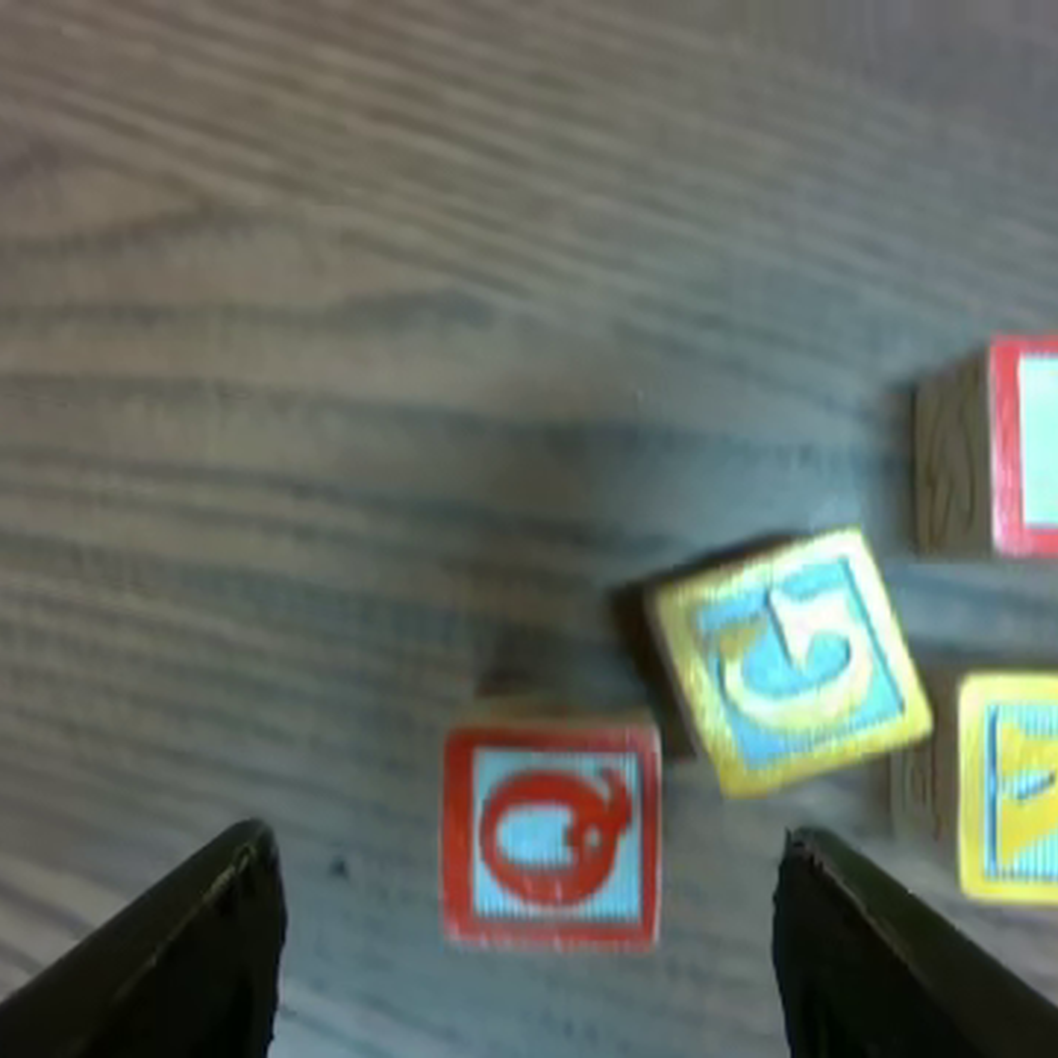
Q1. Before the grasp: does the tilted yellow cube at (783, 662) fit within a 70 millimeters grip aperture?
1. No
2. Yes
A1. 2

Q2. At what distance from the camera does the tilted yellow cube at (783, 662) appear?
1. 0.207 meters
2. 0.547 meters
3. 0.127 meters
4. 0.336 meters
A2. 3

